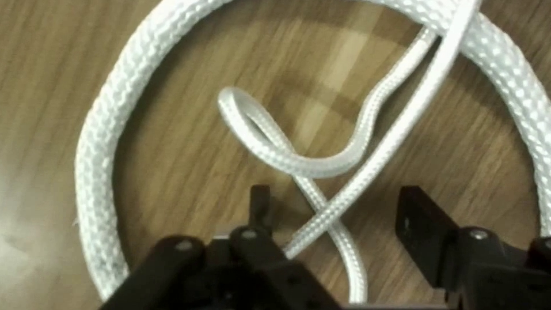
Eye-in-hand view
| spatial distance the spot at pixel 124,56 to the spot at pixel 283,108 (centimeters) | 6.5 |
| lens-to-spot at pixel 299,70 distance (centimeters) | 17.1 |
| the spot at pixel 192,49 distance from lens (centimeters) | 16.8 |
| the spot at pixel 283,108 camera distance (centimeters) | 17.2 |
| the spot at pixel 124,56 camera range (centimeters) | 15.8 |
